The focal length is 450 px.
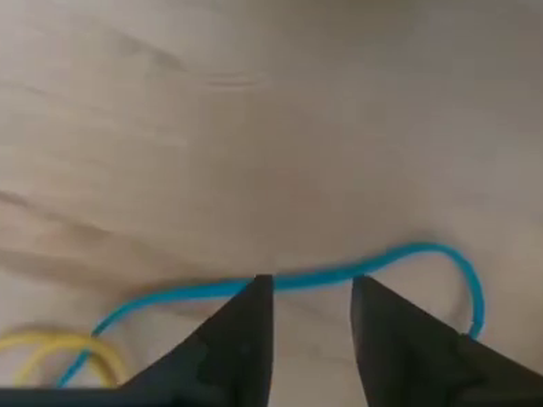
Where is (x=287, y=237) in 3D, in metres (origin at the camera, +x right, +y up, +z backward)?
(0.004, -0.009, -0.117)

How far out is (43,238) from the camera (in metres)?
0.111

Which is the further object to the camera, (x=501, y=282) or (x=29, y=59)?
(x=501, y=282)

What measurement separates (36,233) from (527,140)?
0.423 ft

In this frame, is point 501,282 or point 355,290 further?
point 501,282

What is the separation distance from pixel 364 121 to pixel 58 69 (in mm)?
74

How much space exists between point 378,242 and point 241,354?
0.067 m

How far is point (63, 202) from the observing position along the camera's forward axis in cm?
11.0

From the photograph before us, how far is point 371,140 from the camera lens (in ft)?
0.376

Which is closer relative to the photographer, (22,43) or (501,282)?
(22,43)

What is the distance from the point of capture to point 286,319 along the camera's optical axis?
4.78 inches

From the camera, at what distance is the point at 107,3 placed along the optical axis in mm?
103

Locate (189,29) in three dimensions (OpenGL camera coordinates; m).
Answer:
(-0.019, 0.041, -0.106)

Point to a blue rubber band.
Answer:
(440, 264)

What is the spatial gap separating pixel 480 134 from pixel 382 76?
3.1 cm

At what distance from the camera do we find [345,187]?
0.116 metres

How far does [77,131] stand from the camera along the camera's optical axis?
0.353ft

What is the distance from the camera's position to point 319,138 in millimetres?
113
